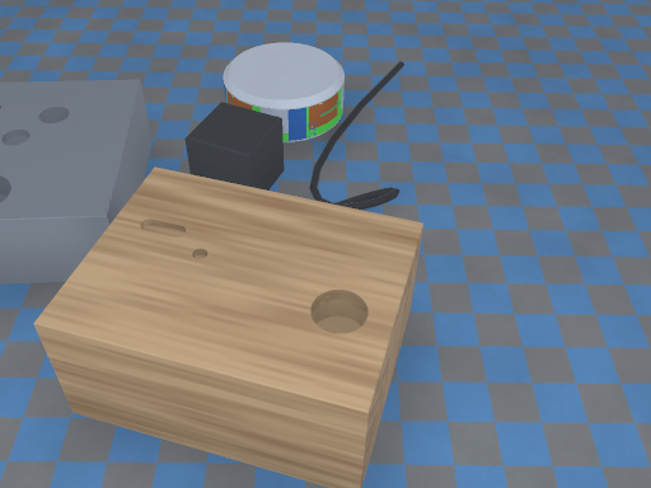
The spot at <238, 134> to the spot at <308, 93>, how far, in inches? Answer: 3
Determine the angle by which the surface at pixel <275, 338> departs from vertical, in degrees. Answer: 90
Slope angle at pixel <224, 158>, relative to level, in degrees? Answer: 90
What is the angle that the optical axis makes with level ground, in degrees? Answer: 44
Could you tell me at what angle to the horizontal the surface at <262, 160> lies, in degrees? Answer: 90
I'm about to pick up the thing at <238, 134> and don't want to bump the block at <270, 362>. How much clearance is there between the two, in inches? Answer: 2
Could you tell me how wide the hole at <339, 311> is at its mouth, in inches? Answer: 1
